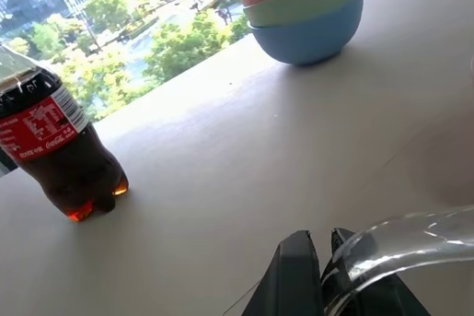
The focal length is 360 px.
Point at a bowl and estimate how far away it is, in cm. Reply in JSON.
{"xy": [306, 42], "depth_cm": 36.9}
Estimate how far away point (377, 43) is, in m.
0.40
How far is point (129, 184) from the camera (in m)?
0.32
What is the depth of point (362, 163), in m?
0.25
